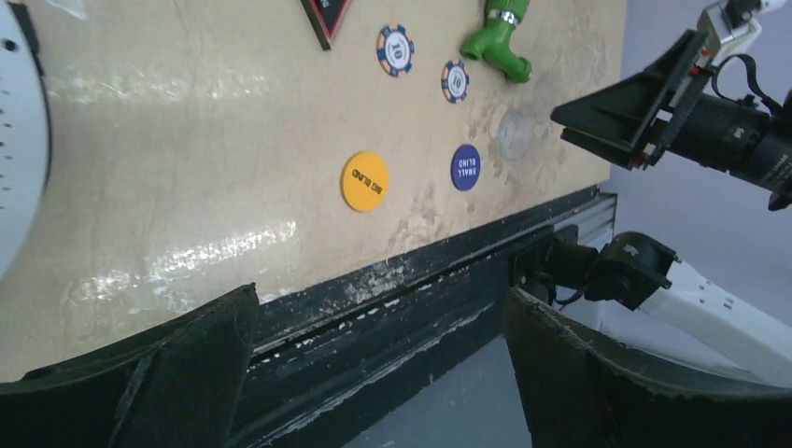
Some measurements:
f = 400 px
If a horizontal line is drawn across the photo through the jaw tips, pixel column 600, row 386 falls below it.
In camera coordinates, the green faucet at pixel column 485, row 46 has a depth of 14.9 inches.
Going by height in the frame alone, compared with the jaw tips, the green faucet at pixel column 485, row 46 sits higher.
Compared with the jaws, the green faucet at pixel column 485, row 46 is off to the right.
